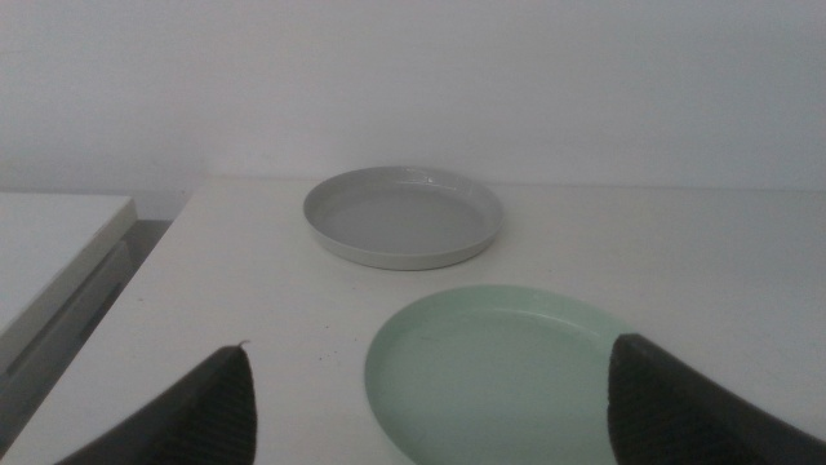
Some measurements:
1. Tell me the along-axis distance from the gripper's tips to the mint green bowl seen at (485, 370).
22.3cm
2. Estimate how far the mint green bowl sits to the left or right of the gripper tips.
4.4cm to the right
